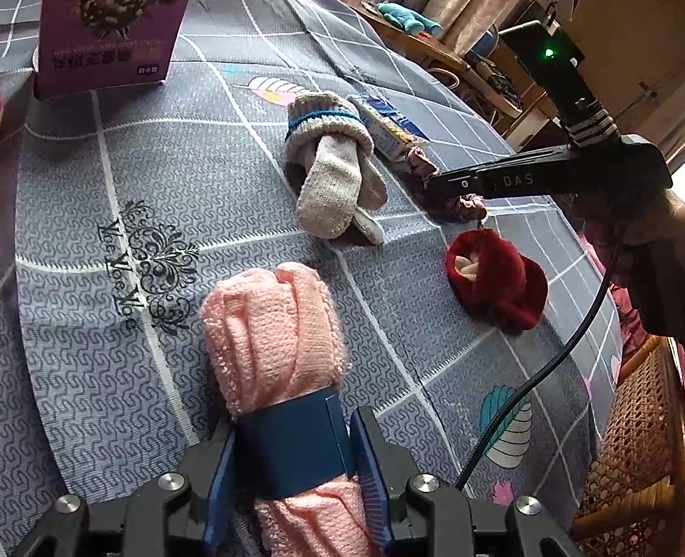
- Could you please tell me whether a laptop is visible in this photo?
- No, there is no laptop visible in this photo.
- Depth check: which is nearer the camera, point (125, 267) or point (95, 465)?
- Point (95, 465)
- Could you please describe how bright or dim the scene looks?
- The scene is moderately lit, with a brighter patch at the right edge and darker areas in the background.
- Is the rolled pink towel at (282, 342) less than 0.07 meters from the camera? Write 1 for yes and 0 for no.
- 0
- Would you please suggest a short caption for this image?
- Gripper holding a folded pink cloth
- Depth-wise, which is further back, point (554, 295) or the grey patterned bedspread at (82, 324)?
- Point (554, 295)
